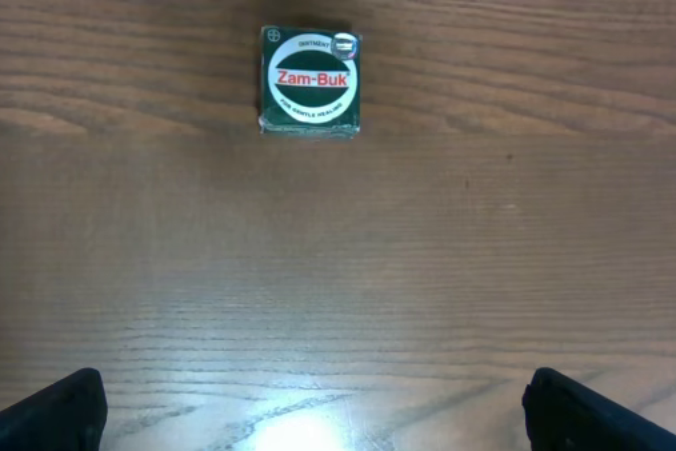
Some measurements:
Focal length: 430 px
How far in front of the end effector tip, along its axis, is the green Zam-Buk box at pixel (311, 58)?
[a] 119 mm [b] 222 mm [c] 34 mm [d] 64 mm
[b] 222 mm
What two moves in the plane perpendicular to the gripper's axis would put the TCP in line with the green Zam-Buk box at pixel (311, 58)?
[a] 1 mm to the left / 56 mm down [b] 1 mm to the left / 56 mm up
[b] 1 mm to the left / 56 mm up
